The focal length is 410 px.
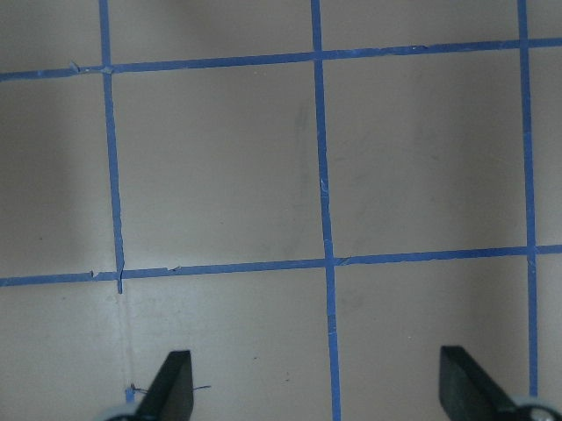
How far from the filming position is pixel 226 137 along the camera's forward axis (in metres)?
0.474

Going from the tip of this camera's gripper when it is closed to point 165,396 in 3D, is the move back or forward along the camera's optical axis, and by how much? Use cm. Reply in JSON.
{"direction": "back", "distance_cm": 4.5}

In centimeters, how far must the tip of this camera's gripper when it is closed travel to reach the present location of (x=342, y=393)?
37.4

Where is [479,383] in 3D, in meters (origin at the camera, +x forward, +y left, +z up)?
(0.117, -0.057, -0.050)

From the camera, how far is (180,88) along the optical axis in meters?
0.470

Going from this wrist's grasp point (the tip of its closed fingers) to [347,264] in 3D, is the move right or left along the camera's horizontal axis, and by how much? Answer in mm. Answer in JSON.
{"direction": "right", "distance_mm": 64}

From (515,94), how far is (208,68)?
356 millimetres

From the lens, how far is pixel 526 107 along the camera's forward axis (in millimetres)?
471

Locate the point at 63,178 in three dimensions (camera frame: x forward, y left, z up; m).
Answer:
(0.476, 0.256, 0.037)

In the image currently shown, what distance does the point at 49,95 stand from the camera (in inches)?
18.51

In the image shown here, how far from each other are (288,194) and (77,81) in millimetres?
276

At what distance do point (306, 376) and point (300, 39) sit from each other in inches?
15.59

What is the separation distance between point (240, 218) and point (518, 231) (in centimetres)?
32.8

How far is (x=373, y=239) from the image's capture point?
1.577 ft

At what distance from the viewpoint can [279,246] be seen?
481 mm

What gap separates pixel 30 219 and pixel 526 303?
0.596 meters

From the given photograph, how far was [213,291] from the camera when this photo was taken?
0.485 m

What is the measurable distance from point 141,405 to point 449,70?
47.6 centimetres

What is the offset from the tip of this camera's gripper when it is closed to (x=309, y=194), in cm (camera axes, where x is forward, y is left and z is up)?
(31.7, -1.9, 7.7)

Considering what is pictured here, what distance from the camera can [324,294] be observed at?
485mm

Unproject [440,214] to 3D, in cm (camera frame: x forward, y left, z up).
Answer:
(47.9, -18.5, -0.5)

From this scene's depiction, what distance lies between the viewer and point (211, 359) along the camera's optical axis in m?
0.489
